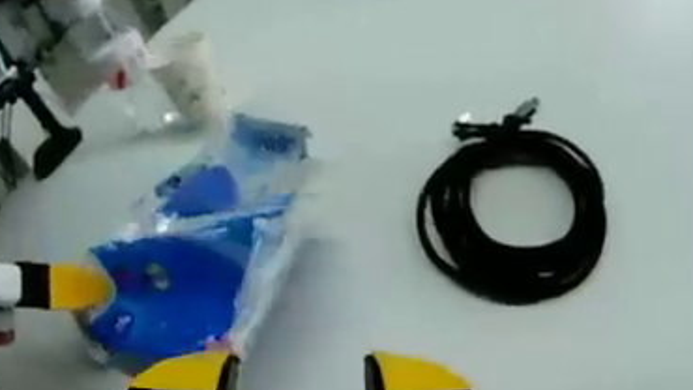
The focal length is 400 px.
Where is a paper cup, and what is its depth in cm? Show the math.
Position in the image: (182, 68)
Endpoints: (168, 91), (216, 75)
Size in pixels = sqrt((216 - 168)^2 + (91 - 75)^2) = 51 px
Physical size: about 4.9 cm
Distance = focal length * physical size / size in pixels = 400 * 4.9 / 51 = 38.4 cm
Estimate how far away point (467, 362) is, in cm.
14.7
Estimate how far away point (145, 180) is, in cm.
37.0
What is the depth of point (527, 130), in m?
0.207
